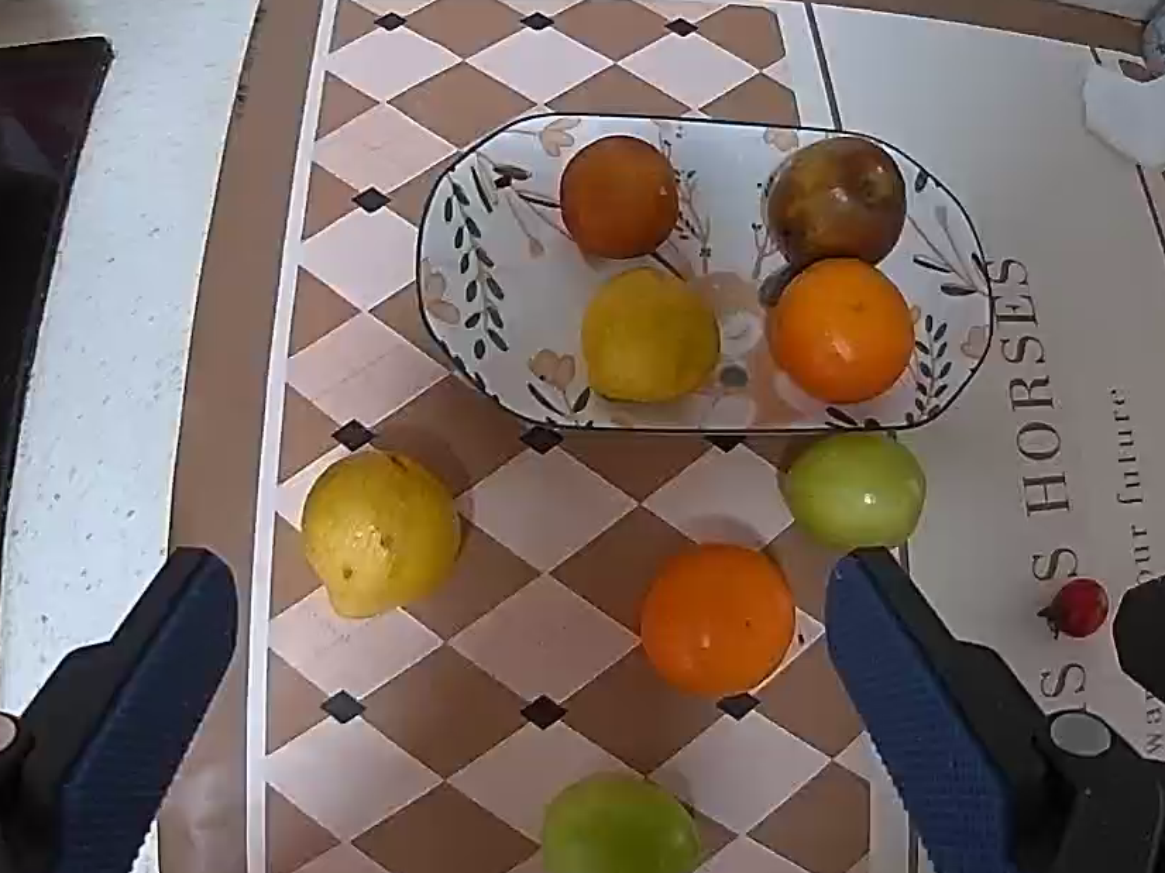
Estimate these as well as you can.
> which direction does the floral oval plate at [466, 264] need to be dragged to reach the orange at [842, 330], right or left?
right
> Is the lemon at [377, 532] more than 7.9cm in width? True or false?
false
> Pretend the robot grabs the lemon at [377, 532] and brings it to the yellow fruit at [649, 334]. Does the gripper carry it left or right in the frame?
right
